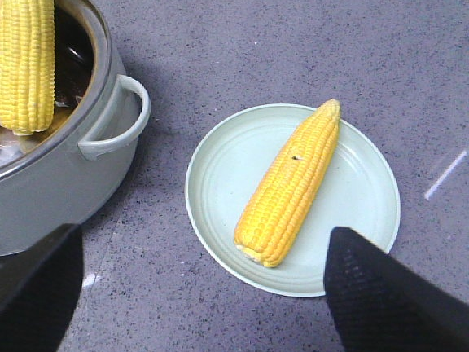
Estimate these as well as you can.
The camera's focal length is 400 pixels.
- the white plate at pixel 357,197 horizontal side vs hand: right
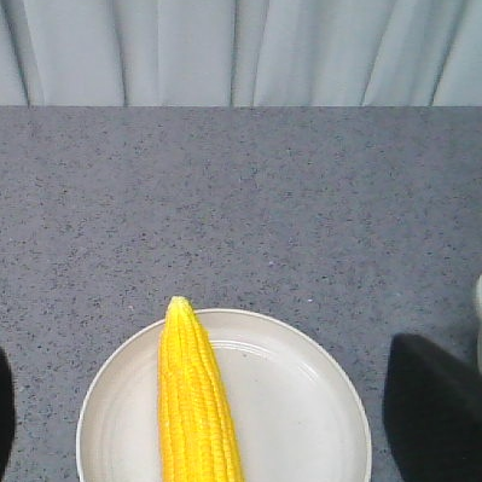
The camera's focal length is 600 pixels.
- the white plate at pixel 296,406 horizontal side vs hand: right
